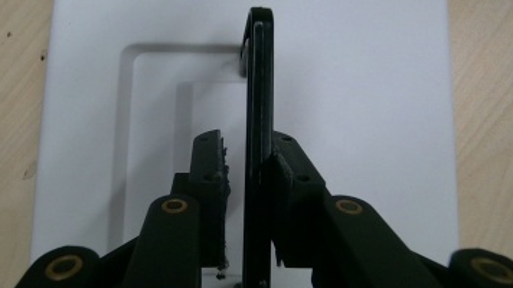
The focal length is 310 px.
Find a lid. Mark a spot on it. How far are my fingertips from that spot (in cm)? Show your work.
Where the fingertips would meet: at (241, 156), depth ≈ 11.4 cm
Lid: at (355, 71), depth ≈ 15.2 cm
Ahead = object depth − fingertip depth = 15.2 − 11.4 = 3.8 cm
Right of the fingertips ≈ 5.9 cm
Down from the fingertips ≈ -3.9 cm
Straight-line distance = √(ahead² + right² + down²) = √(3.8² + 5.9² + (-3.9)²) = 8.0 cm
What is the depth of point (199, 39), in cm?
15.3
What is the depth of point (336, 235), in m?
0.063
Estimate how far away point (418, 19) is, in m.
0.153
